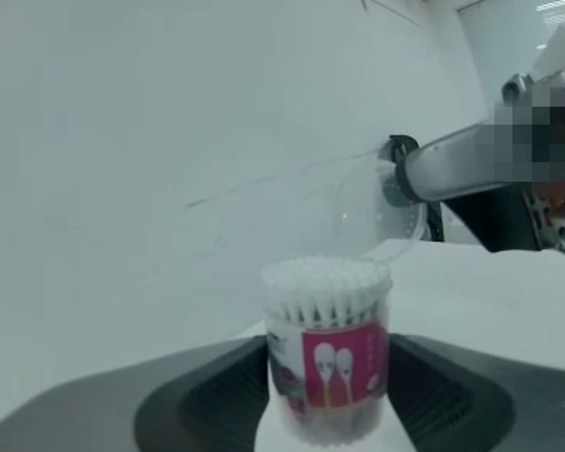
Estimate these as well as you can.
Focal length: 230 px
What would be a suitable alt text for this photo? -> A gripper holds a clear container of cotton swabs while another robot arm holds a clear, round object in the background.
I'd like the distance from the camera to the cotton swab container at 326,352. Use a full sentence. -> The range from the camera to the cotton swab container at 326,352 is 70 mm.
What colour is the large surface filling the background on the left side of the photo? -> It is a plain white or pale grey surface with a few faint marks on it.
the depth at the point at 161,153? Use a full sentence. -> The point at 161,153 lies at roughly 632 mm from the camera.
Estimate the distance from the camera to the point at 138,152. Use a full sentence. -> The point at 138,152 appears at a camera distance of 602 mm.
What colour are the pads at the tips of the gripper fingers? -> The pads at the fingertips are dark grey or black.
